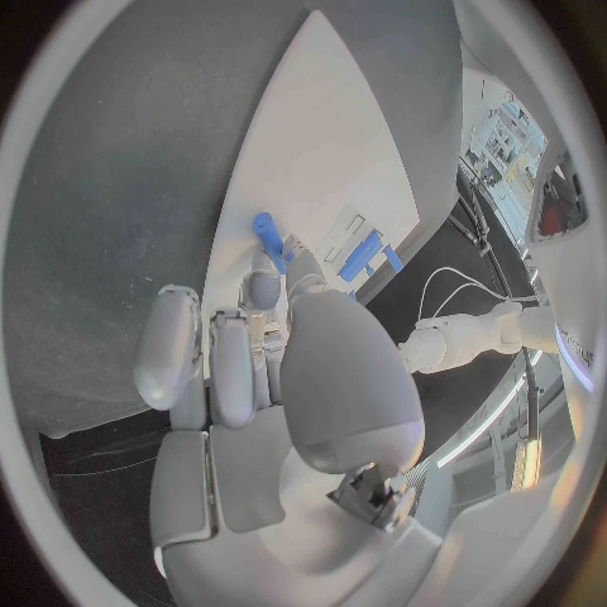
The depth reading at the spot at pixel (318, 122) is 7.8 centimetres.
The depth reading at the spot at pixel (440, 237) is 56.3 centimetres.
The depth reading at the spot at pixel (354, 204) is 15.6 centimetres.
